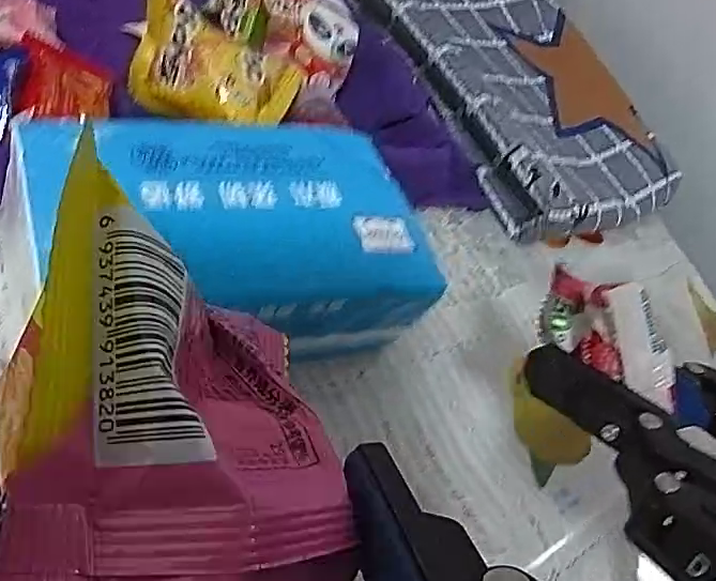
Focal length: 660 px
Input: What depth would a depth sensor at the camera report for the pink snack bag located at (165, 509)? Answer in centimetres. Round it.
Output: 8 cm.
Input: how far away is pixel (70, 194) from the blue tissue pack located at (259, 229)
Answer in centimetres. Round it.
Output: 14 cm.
Input: What is the Euclidean distance between pixel (151, 432) and the pink snack bag located at (165, 509)? Answer in centimetres. Round it.
Output: 1 cm.
Input: How far away from the viewer does pixel (596, 24) sit? Answer in centimetres. Round it.
Output: 68 cm.
Input: What's the spatial distance between pixel (444, 391) and pixel (596, 24)? Answer in centimetres. Round it.
Output: 57 cm.
Input: What's the camera's distance to the blue tissue pack located at (259, 229)? Answer in centimetres. Round it.
Output: 22 cm.
